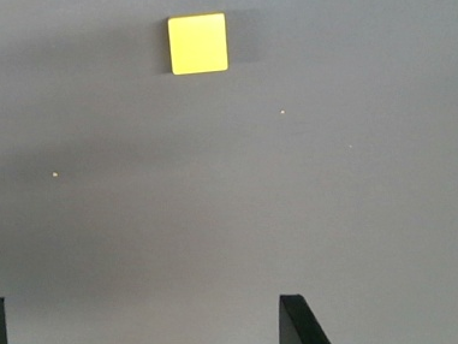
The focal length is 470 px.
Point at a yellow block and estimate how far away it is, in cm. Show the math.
Location: (198, 36)
Opposite edges: (170, 46), (225, 41)
Span in the image = sqrt((225 - 170)^2 + (46 - 41)^2) = 55 px
True span ≈ 4.8 cm
Depth = focal length * true span / span in the image = 470 * 4.8 / 55 = 41.0 cm
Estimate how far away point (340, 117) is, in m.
0.474
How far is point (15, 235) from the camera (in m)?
0.518
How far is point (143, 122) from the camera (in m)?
0.478
